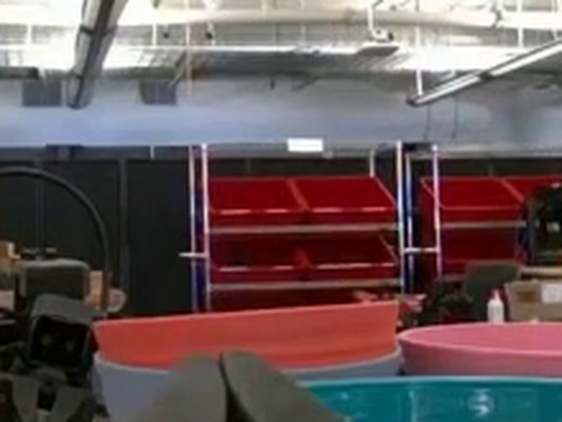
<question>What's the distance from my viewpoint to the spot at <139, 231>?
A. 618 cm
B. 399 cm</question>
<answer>B</answer>
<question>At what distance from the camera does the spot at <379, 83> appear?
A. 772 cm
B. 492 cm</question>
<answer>B</answer>
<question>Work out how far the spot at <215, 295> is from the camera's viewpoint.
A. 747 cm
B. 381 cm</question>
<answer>B</answer>
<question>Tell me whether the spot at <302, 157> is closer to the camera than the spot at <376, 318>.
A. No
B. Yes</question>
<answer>A</answer>
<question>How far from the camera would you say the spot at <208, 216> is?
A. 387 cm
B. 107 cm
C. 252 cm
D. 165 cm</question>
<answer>A</answer>
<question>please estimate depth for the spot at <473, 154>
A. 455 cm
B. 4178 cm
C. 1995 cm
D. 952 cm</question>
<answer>A</answer>
